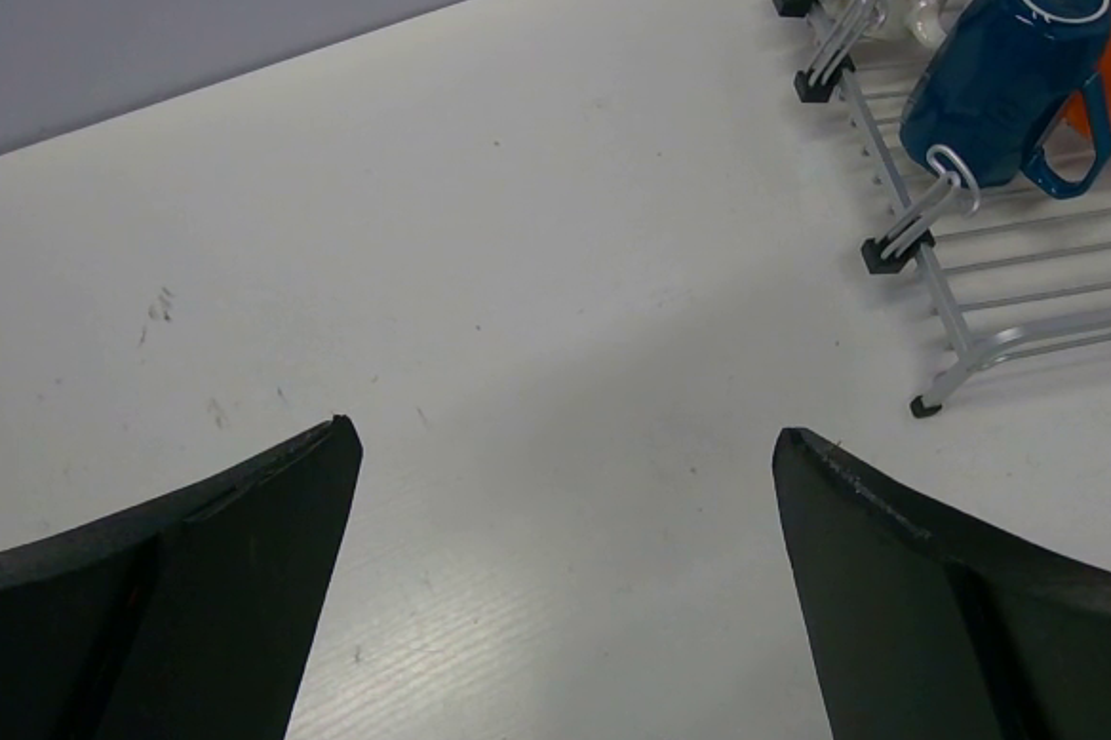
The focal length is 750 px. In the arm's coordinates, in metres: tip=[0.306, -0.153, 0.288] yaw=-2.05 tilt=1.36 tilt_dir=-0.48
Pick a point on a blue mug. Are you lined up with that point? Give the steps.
Blue mug: at (1024, 46)
Spot straight below the gripper: (572, 622)
Offset right in the image ≈ 0.228 m
Offset up in the image ≈ 0.267 m
Image right, in the arm's axes = (cos(yaw), sin(yaw)) = (cos(-2.05), sin(-2.05)) = (-0.461, -0.887)
Image up, in the arm's axes = (-sin(yaw), cos(yaw)) = (0.887, -0.461)
Move = offset right × image right + offset up × image up = 0.228 × (-0.461, -0.887) + 0.267 × (0.887, -0.461) = (0.132, -0.325) m
Target = tip + move = (0.306, -0.153) + (0.132, -0.325) = (0.438, -0.478) m
Length of the move = √(0.132² + (-0.325)²) = 0.351 m
Lined up (within 0.02 m)? 0.351 ≥ 0.02, so no
